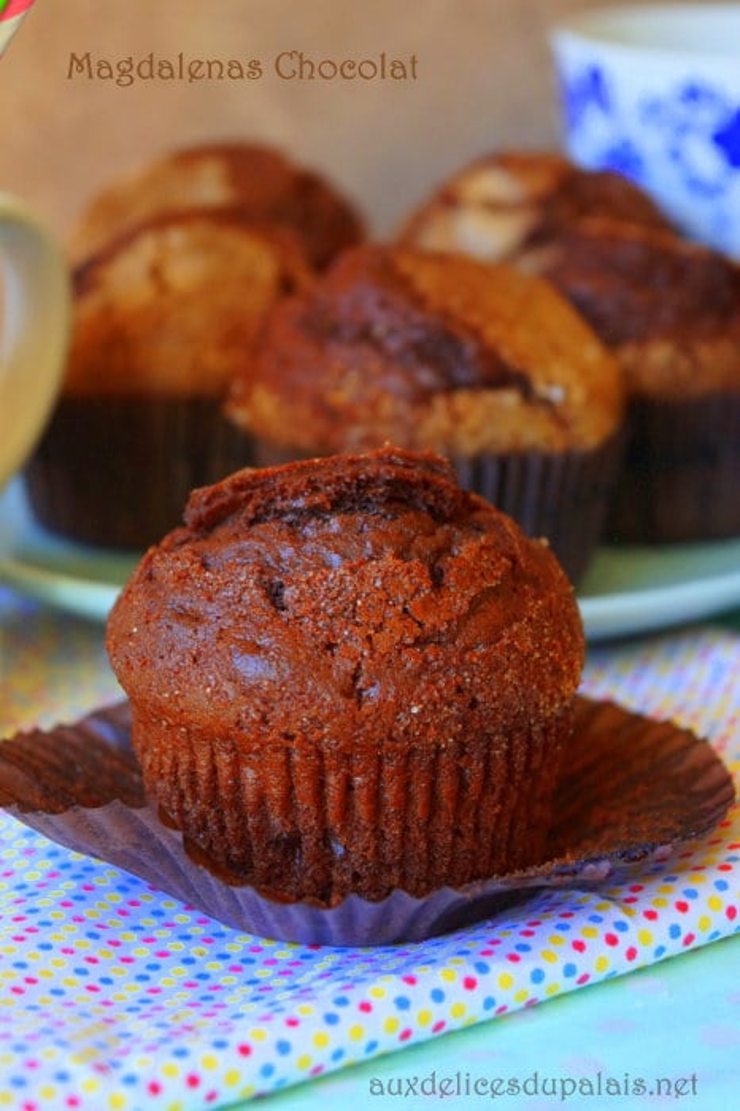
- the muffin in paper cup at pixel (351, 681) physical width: 7 cm
